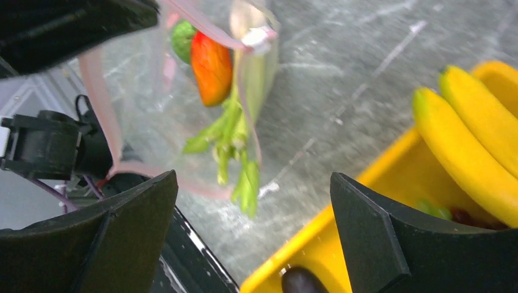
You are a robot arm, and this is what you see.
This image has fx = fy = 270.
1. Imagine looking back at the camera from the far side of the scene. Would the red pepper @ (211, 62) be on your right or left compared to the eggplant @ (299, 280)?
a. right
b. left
a. right
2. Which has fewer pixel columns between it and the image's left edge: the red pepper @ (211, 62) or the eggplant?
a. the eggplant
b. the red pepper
b. the red pepper
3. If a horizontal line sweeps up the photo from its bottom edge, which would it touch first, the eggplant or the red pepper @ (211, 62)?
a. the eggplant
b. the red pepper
a. the eggplant
